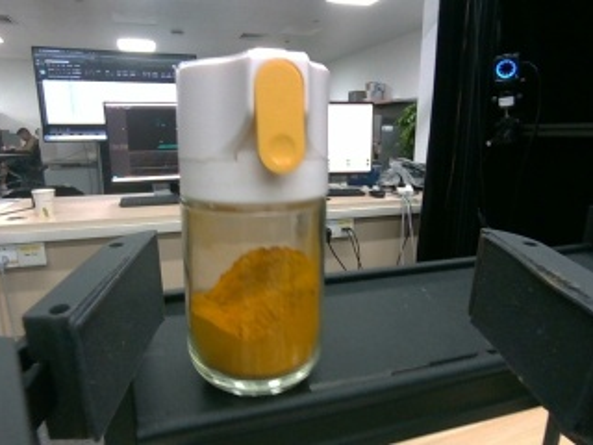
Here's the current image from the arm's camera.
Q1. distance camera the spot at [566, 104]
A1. ~1.09 meters

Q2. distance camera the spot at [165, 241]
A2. ~1.33 meters

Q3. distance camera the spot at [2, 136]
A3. ~3.75 meters

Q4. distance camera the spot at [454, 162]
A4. ~1.30 meters

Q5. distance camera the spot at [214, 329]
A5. ~0.15 meters

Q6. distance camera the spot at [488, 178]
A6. ~1.30 meters

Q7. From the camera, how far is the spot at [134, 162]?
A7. ~1.70 meters

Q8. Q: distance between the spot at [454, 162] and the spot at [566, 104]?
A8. ~0.32 meters

